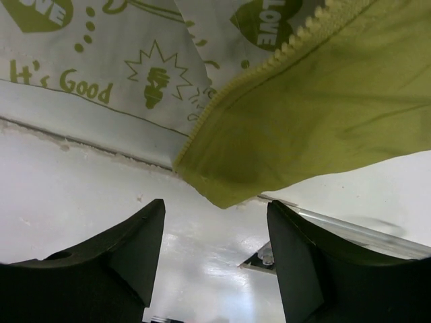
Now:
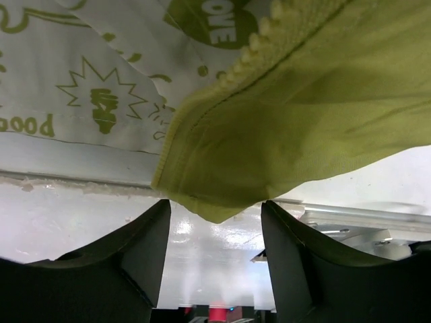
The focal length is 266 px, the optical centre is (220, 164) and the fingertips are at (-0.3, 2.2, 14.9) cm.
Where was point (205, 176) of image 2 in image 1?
[221, 159]
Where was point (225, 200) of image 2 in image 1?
[234, 185]
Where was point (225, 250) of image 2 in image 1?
[217, 250]
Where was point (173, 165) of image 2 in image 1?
[198, 145]
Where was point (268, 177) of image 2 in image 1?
[275, 167]
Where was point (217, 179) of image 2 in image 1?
[232, 165]
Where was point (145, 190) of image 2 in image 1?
[163, 169]
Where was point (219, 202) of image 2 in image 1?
[228, 186]
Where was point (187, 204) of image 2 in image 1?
[199, 187]
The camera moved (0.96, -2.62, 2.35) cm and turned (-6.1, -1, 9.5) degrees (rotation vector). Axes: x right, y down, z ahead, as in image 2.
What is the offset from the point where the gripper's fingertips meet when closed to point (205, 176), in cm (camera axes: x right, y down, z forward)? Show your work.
In image 1: (221, 159)
Lens distortion: small
Corrected for the turn = (221, 159) rotated by (6.1, 1, -9.5) degrees = (222, 130)
Disparity in y = 130 - 176 = -46 px
Pixels from centre = 130 - 164 = -34 px
Depth = (focal length × move down - pixels from centre × move ahead) / disparity = (266 × (-2.62) - (-34) × 2.35) / (-46) = (-696.92 - (-79.9)) / (-46) = -617.02 / (-46) = 13.4 cm
Right of the camera = (x - centre x) × depth / focal length = (205 - 220) × 13.4 / 266 = -0.8 cm
Down from the camera = (y - centre y) × depth / focal length = (176 - 164) × 13.4 / 266 = 0.6 cm
From the fingertips = (right, down, depth) - fingertips = (-0.8, 0.6, 13.4) - (-0.3, 2.2, 14.9) = (-0.5, -1.6, -1.5) cm
Between the fingers? no
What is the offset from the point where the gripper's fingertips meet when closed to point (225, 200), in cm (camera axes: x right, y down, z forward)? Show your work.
In image 1: (234, 185)
Lens distortion: small
Corrected for the turn = (234, 185) rotated by (6.1, 1, -9.5) degrees = (240, 154)
Disparity in y = 154 - 200 = -46 px
Pixels from centre = 154 - 164 = -10 px
Depth = (focal length × move down - pixels from centre × move ahead) / disparity = (266 × (-2.62) - (-10) × 2.35) / (-46) = (-696.92 - (-23.5)) / (-46) = -673.42 / (-46) = 14.6 cm
Right of the camera = (x - centre x) × depth / focal length = (225 - 220) × 14.6 / 266 = 0.3 cm
Down from the camera = (y - centre y) × depth / focal length = (200 - 164) × 14.6 / 266 = 2.0 cm
From the fingertips = (right, down, depth) - fingertips = (0.3, 2.0, 14.6) - (-0.3, 2.2, 14.9) = (0.6, -0.2, -0.3) cm
Between the fingers? yes
